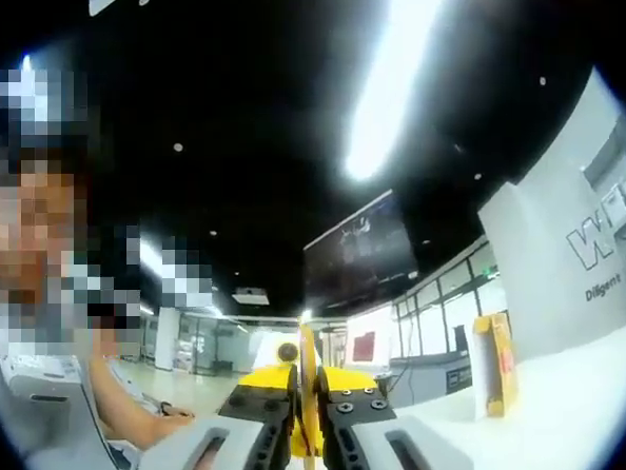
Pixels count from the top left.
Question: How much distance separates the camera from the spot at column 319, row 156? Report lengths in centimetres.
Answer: Approximately 218.9cm.

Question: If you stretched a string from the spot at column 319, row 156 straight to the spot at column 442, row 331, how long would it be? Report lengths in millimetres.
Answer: That's roughly 4091mm.

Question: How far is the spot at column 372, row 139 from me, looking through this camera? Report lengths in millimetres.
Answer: It's roughly 1753mm from the lens.

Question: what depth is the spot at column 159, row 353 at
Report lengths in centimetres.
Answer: I'd estimate 392.7cm.

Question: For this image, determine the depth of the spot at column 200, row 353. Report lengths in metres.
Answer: I'd estimate 4.277m.

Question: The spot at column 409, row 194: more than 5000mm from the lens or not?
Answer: no

